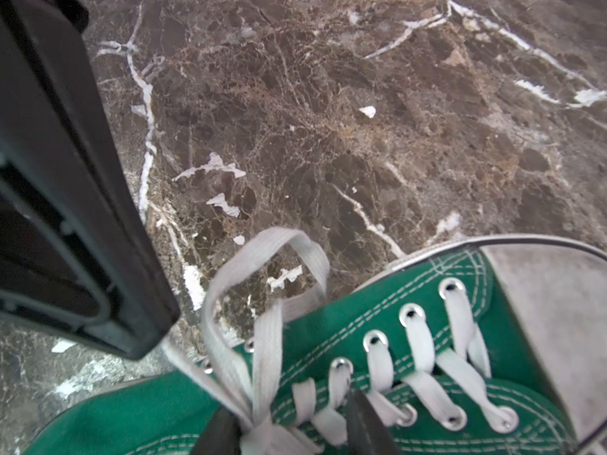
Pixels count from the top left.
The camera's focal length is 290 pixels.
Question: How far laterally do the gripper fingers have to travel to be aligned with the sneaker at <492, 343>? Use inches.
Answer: 2.9 inches right or so.

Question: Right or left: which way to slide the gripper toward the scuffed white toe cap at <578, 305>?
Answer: Right, no doubt.

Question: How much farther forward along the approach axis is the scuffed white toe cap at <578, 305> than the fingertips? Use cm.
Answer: 2.5 centimeters along the approach axis.

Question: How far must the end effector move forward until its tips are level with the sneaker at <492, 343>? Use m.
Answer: 0.018 meters along the approach axis.

